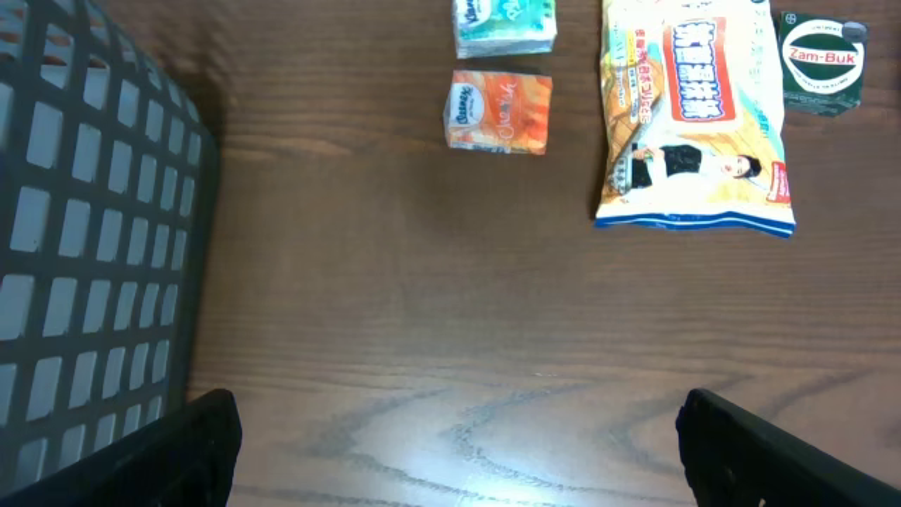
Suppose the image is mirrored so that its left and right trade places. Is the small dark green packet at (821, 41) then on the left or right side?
left
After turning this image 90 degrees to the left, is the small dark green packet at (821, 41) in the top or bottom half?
top
